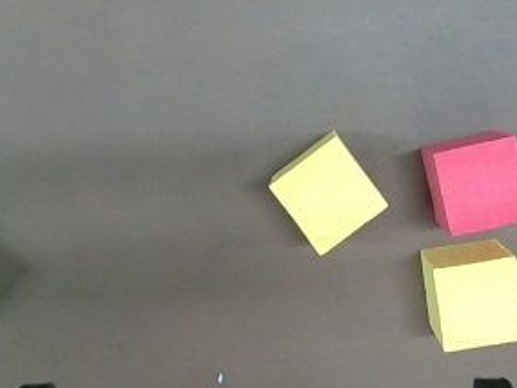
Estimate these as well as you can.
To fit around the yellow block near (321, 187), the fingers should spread 0.059 m.
